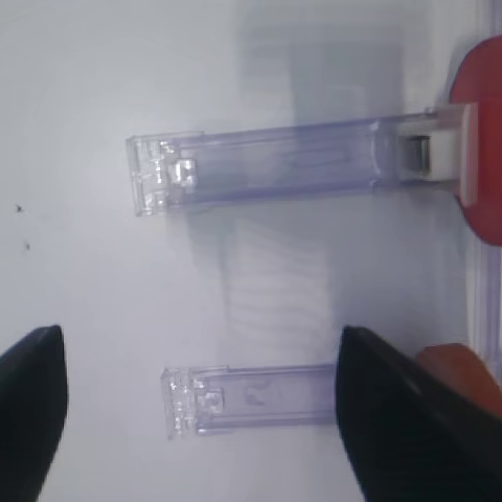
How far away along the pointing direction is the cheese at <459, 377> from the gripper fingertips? 6.4cm.
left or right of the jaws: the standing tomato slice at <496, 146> Right.
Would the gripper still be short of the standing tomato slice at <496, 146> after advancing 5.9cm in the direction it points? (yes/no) Yes.
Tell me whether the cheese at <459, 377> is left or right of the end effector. Right.
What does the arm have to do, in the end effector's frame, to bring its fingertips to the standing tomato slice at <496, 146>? Right: 10.6cm; up: 2.9cm; forward: 7.9cm.
